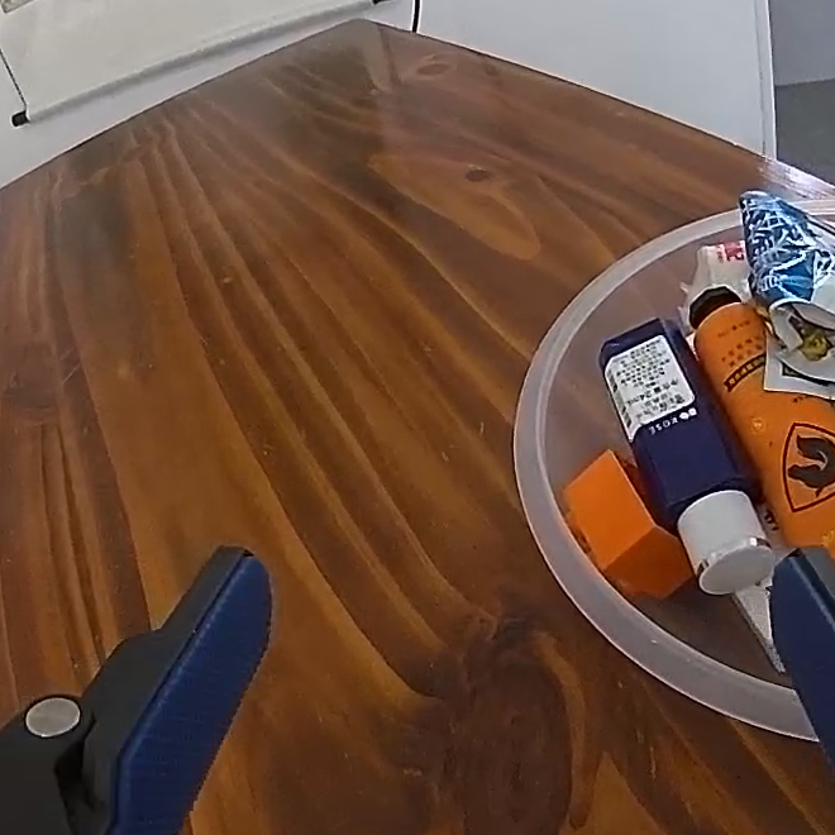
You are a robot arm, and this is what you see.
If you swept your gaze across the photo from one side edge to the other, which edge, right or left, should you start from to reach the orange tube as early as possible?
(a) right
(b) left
(a) right
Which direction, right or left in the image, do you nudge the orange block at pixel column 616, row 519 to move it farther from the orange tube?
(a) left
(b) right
(a) left
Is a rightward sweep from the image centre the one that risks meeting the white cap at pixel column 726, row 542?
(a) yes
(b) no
(a) yes
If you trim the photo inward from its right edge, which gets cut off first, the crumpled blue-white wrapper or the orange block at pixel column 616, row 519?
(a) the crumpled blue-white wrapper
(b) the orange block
(a) the crumpled blue-white wrapper
